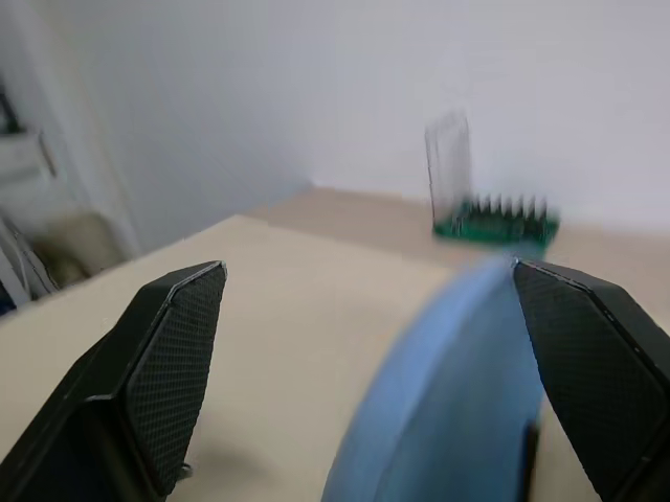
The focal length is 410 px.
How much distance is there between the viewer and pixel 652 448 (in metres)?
0.060

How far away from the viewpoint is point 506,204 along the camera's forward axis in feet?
2.101

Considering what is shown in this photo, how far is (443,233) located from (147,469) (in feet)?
1.871

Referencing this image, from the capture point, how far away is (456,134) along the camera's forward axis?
0.624 meters

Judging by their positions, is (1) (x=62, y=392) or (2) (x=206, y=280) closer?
(1) (x=62, y=392)

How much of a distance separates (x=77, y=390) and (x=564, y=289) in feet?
0.275

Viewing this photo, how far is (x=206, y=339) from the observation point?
0.289 ft

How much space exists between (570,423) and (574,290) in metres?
0.025

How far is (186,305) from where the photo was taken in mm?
77

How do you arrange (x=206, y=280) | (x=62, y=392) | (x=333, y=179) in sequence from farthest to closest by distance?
1. (x=333, y=179)
2. (x=206, y=280)
3. (x=62, y=392)

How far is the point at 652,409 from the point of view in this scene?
6.0 centimetres

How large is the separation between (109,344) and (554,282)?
0.268 ft

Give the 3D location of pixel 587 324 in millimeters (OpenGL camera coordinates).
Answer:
(45, -13, -72)

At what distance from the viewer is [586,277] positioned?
7.9 cm

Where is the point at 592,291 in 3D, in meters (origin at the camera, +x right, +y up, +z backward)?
(0.047, -0.007, -0.073)

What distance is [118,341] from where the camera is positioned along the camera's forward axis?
63 millimetres

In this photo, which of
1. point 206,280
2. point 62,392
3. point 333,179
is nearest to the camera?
point 62,392

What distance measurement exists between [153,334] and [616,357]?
0.239ft

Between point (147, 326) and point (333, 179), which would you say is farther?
point (333, 179)

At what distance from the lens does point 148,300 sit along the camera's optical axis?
0.071 metres

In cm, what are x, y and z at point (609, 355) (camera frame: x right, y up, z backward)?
(4.5, -1.7, -6.6)

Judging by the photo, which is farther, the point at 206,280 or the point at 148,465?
the point at 206,280
